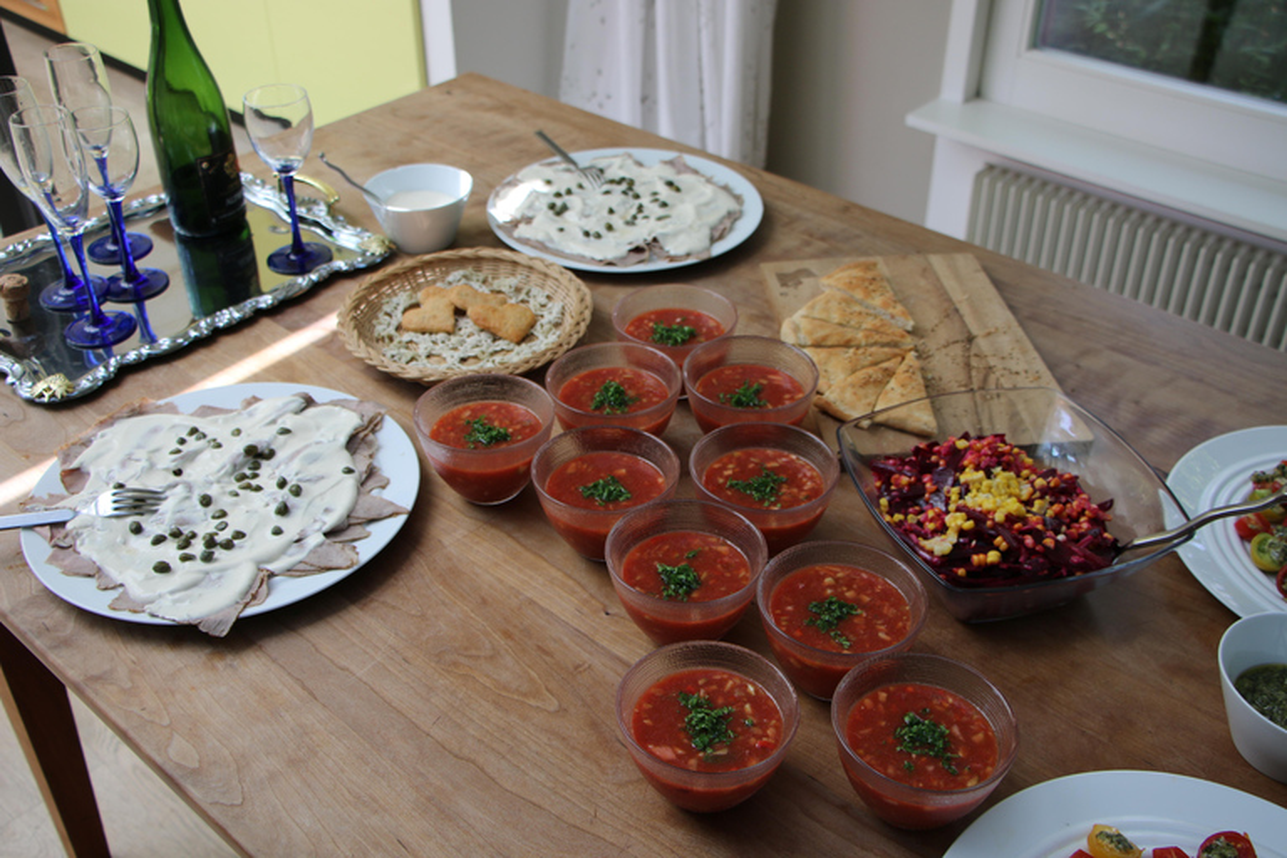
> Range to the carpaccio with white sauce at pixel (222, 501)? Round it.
approximately 98 centimeters
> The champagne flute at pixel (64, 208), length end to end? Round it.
approximately 20 centimeters
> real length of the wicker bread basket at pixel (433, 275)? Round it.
approximately 22 centimeters
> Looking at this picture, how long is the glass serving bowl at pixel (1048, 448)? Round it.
approximately 26 centimeters
